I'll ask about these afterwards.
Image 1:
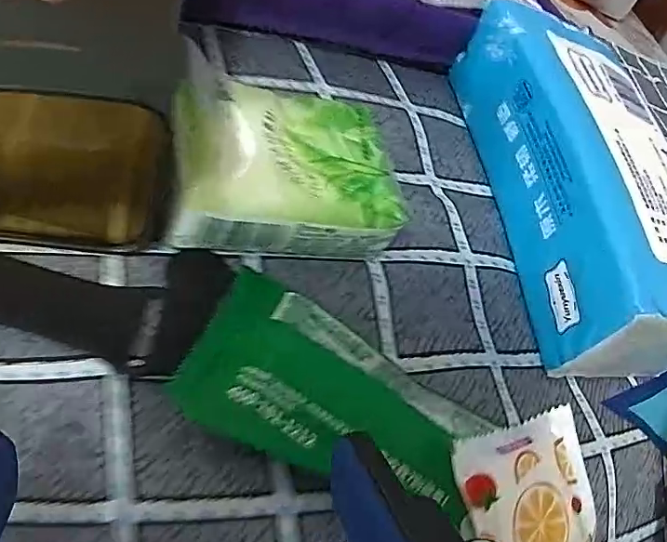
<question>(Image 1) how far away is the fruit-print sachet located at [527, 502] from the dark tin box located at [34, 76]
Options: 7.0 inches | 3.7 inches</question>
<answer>7.0 inches</answer>
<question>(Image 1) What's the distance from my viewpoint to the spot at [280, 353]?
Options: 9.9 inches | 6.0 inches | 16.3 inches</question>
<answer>6.0 inches</answer>
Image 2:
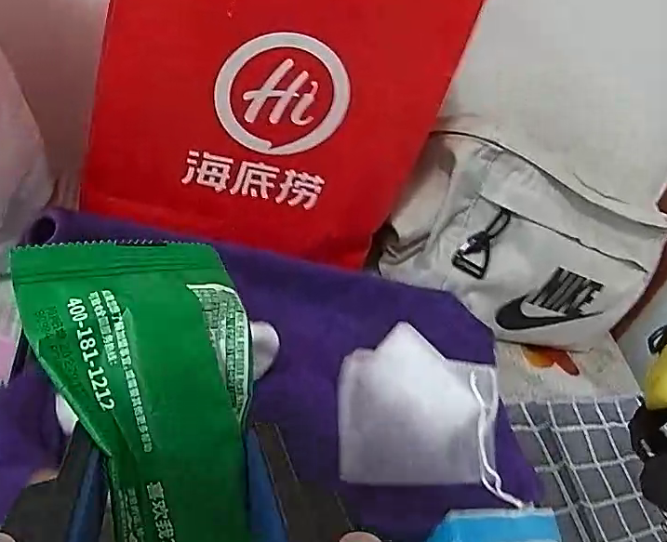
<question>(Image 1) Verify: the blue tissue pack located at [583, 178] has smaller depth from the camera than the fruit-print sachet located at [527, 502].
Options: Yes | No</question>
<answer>No</answer>
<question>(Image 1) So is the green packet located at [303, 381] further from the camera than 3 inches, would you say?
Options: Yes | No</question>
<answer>Yes</answer>
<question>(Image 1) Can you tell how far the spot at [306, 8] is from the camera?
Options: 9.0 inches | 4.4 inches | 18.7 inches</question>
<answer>9.0 inches</answer>
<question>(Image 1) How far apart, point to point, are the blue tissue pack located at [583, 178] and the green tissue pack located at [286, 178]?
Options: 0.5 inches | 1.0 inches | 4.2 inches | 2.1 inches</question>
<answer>4.2 inches</answer>
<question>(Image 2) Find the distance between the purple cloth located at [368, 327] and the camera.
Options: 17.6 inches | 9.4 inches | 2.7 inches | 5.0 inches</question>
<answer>17.6 inches</answer>
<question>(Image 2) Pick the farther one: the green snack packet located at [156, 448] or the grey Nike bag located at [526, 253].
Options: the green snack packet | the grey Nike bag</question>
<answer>the grey Nike bag</answer>
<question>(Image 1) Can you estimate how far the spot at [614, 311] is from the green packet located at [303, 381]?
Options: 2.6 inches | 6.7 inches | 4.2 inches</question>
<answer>4.2 inches</answer>
